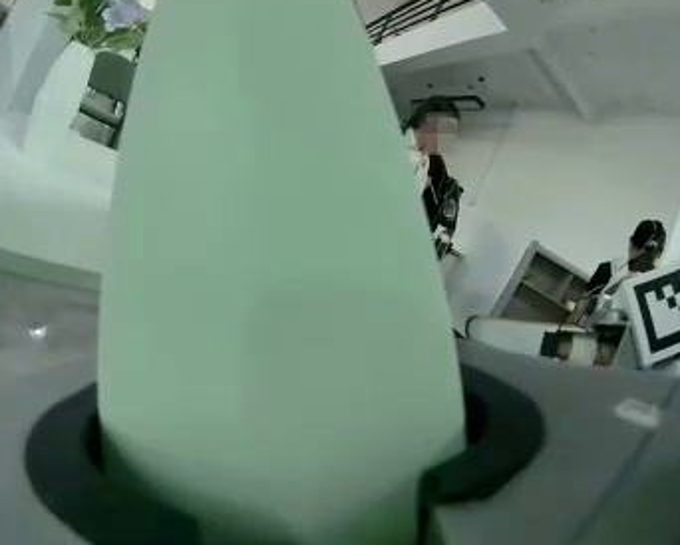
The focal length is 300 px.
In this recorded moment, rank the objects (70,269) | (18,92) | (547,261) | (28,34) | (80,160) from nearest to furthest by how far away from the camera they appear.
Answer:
(70,269), (80,160), (28,34), (18,92), (547,261)

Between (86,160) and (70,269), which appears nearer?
(70,269)

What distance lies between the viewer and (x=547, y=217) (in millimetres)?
2573

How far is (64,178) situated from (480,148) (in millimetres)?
3883

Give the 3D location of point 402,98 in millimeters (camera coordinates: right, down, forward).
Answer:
(1093, -2665, 4242)

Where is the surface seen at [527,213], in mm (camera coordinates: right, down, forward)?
(1821, -474, 2737)

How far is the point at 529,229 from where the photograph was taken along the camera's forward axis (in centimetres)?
269.1

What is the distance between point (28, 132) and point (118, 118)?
1262 mm

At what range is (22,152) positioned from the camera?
0.973ft

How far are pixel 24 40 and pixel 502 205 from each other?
3.812 meters

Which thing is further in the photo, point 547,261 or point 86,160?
point 547,261

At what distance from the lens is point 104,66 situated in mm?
1107

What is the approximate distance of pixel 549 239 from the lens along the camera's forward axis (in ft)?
8.295

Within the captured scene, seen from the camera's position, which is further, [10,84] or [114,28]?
[10,84]

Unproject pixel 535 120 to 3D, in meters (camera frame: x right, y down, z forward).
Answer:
(2.186, -1.476, 2.780)

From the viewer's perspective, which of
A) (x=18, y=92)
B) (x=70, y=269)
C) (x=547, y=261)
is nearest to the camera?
(x=70, y=269)

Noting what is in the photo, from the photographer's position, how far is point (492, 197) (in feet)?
10.136

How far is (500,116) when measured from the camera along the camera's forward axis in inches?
124.14

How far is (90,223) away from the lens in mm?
312

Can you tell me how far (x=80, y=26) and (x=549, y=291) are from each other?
8.036ft

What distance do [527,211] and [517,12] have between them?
177.1 centimetres

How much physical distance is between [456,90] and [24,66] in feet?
13.805

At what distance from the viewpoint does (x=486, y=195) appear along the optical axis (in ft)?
10.354
